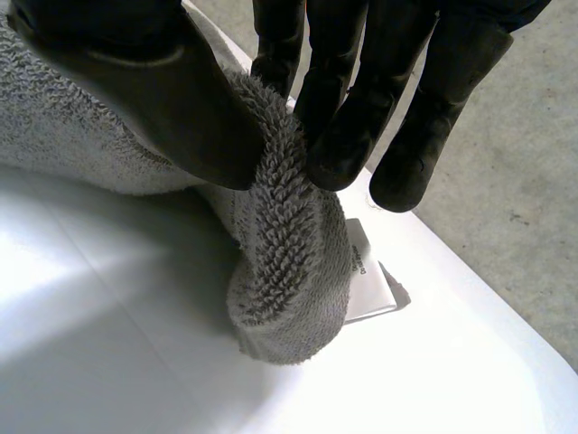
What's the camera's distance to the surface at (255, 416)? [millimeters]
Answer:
164 mm, roughly.
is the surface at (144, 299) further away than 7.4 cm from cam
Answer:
yes
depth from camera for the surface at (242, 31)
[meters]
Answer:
Around 0.710 m.
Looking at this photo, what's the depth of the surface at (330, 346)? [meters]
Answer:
That's 0.229 m.
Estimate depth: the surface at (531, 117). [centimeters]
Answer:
Depth: 52.0 cm.
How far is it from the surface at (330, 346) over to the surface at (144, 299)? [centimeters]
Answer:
Estimated: 12.1 cm.
